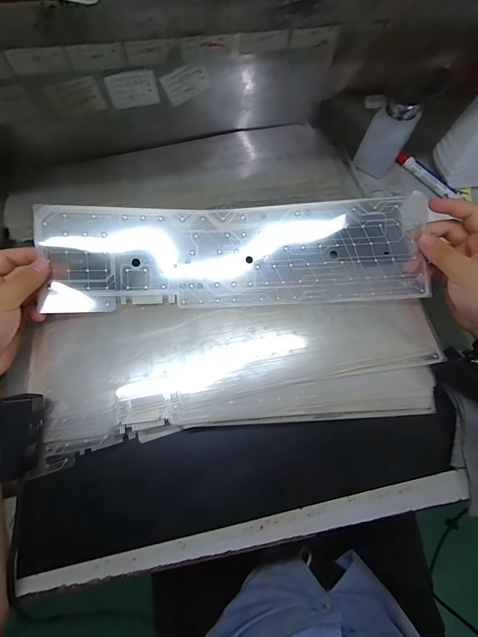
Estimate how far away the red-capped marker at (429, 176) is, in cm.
43.2
